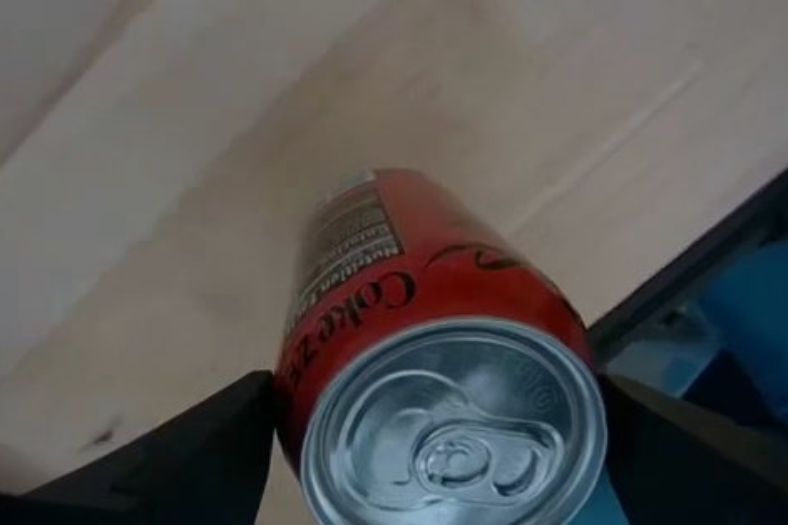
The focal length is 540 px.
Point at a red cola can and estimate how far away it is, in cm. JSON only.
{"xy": [427, 335], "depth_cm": 8.7}
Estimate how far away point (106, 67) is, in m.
0.173
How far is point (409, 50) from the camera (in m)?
0.181
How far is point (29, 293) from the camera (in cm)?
19.9
